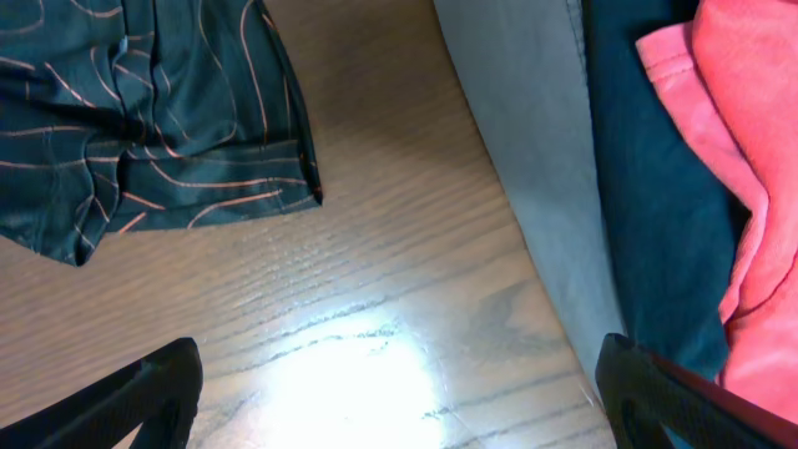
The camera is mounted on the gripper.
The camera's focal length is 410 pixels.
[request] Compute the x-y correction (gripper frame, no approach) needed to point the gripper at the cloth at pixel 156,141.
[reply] left: 12.2cm and up: 2.4cm
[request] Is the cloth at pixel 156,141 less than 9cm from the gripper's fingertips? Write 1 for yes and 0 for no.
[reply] 0
